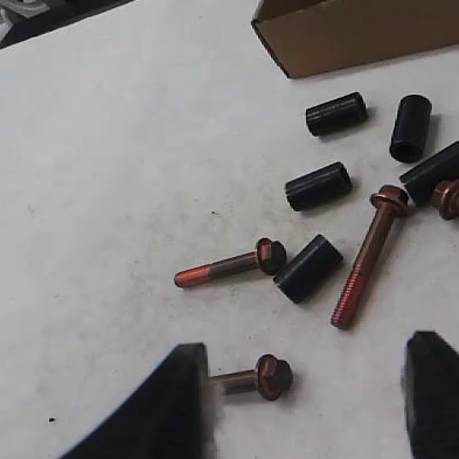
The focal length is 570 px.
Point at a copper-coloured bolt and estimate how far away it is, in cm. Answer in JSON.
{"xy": [271, 377], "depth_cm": 25.0}
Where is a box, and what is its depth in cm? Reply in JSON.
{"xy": [324, 20], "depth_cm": 34.2}
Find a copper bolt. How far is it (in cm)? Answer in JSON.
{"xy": [453, 199], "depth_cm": 25.7}
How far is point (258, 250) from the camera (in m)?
0.295
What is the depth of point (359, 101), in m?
0.326
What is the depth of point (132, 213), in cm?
39.6
